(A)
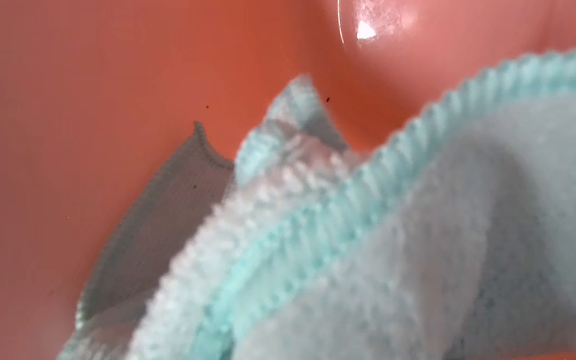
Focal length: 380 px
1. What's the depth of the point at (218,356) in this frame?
7.2 cm.
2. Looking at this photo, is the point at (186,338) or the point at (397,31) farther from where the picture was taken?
The point at (397,31).
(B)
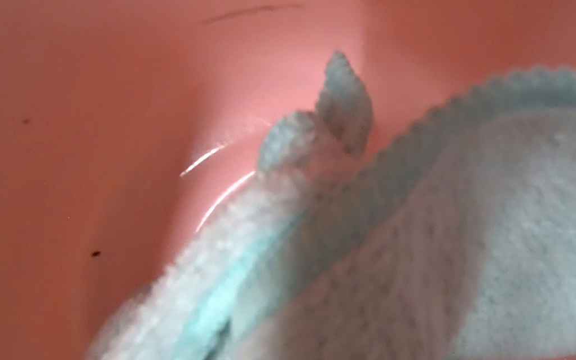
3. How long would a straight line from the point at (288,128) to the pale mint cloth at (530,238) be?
5.5 cm.
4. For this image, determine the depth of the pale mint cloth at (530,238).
6.7 cm.
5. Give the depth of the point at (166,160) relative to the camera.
12.3 cm.
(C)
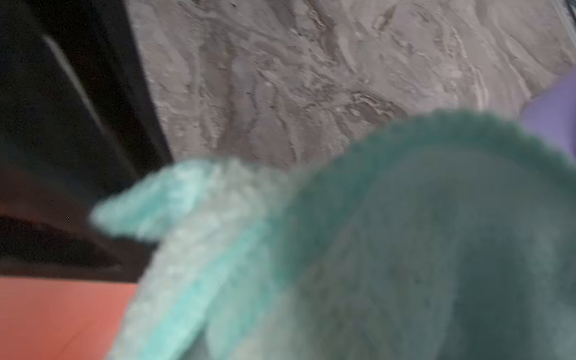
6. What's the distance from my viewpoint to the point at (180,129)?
32.7 cm.
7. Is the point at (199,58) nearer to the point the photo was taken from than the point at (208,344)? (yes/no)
No.
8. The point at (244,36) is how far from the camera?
36.8 cm.
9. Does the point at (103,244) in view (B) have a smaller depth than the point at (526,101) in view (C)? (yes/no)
Yes.
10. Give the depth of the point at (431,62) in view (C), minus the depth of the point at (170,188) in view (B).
28.0 cm.
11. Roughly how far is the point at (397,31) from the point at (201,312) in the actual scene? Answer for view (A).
16.5 cm.
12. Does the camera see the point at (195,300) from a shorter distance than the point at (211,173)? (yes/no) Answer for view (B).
Yes.
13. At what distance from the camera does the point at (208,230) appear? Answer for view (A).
6.8 cm.
